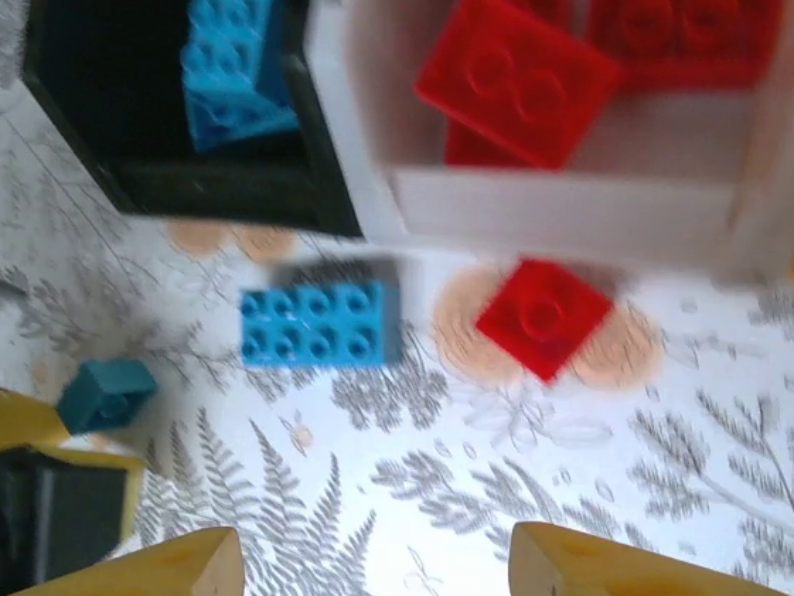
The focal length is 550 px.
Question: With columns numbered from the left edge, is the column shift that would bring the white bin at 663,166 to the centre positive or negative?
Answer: negative

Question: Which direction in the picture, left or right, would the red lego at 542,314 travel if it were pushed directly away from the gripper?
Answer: right

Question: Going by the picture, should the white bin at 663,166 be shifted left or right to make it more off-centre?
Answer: right

